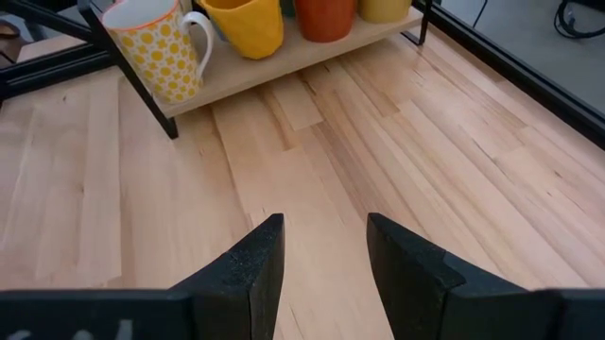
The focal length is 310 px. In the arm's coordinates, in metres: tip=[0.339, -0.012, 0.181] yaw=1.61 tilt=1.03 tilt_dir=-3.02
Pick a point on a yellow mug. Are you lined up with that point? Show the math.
Yellow mug: at (249, 20)
Where the gripper would land, going straight down: (344, 333)
Error right in the image ≈ -0.078 m
Error up in the image ≈ 0.302 m
Image right, in the arm's axes = (cos(yaw), sin(yaw)) = (cos(1.61), sin(1.61)) = (-0.039, 0.999)
Image up, in the arm's axes = (-sin(yaw), cos(yaw)) = (-0.999, -0.039)
Move = error right × image right + error up × image up = -0.078 × (-0.039, 0.999) + 0.302 × (-0.999, -0.039) = (-0.299, -0.090) m
Target = tip + move = (0.339, -0.012) + (-0.299, -0.090) = (0.040, -0.102) m
Length of the move = √((-0.299)² + (-0.090)²) = 0.312 m
Lined up (within 0.02 m)? 0.312 ≥ 0.02, so no
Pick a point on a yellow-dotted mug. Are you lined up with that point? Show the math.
Yellow-dotted mug: at (146, 25)
Where the gripper would land, going straight down: (344, 333)
Error right in the image ≈ -0.169 m
Error up in the image ≈ 0.250 m
Image right, in the arm's axes = (cos(yaw), sin(yaw)) = (cos(1.61), sin(1.61)) = (-0.039, 0.999)
Image up, in the arm's axes = (-sin(yaw), cos(yaw)) = (-0.999, -0.039)
Move = error right × image right + error up × image up = -0.169 × (-0.039, 0.999) + 0.250 × (-0.999, -0.039) = (-0.243, -0.179) m
Target = tip + move = (0.339, -0.012) + (-0.243, -0.179) = (0.096, -0.191) m
Length of the move = √((-0.243)² + (-0.179)²) = 0.302 m
Lined up (within 0.02 m)? 0.302 ≥ 0.02, so no
